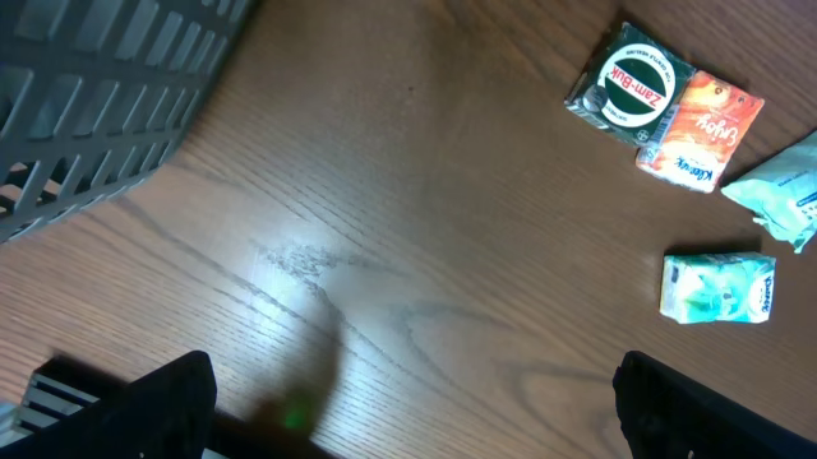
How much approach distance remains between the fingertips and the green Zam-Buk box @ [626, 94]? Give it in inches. 9.1 inches
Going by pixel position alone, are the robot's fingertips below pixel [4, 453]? no
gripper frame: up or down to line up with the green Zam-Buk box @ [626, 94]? up
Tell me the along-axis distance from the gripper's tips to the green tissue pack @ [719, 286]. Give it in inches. 7.7 inches
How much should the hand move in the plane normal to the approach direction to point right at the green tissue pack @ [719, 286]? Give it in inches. right: 9.4 inches; down: 4.2 inches
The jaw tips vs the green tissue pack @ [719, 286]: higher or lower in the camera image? lower
